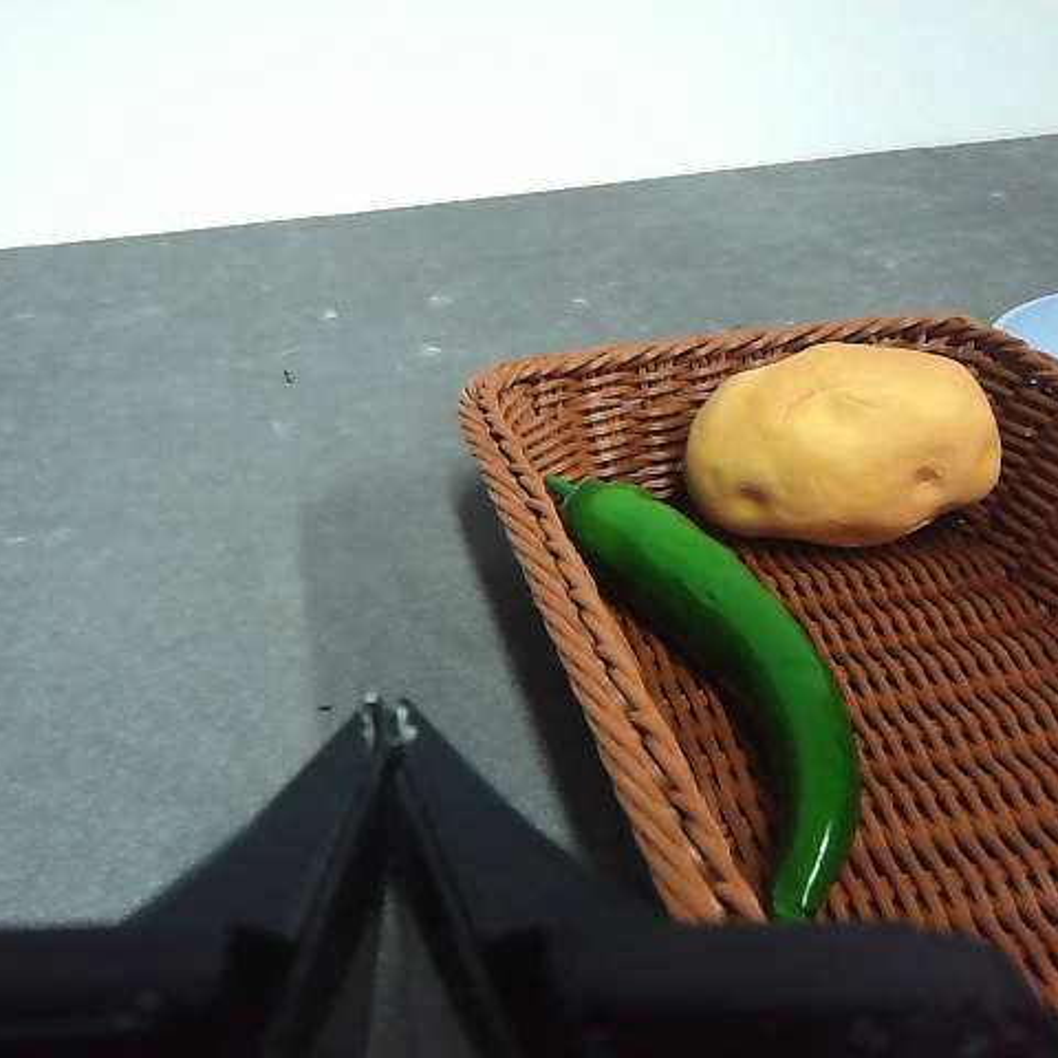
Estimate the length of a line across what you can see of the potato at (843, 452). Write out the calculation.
Physical span ≈ 6.4 cm
Edge pixels: (843, 344), (843, 545)
Span in pixels = 545 - 344 = 201 px
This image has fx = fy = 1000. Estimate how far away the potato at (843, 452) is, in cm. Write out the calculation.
Distance = focal length × physical span / span in pixels = 1000 × 6.4 / 201 = 31.8 cm
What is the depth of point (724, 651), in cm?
26.6
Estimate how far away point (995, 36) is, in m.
0.753
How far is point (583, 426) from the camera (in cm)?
36.2
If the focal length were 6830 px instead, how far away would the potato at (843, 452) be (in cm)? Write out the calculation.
Distance = focal length × physical span / span in pixels = 6830 × 6.4 / 201 = 217.5 cm
